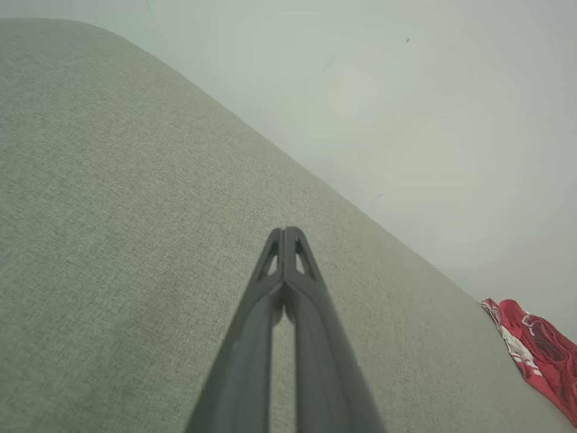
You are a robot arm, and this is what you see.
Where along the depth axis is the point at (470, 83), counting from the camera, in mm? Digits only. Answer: 551
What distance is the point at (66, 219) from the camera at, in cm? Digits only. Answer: 17
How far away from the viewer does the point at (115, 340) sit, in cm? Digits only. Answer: 15
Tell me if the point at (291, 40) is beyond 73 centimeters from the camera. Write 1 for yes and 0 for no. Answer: 0
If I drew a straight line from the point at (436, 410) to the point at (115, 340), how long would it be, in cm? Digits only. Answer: 28
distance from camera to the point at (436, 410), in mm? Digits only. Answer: 259
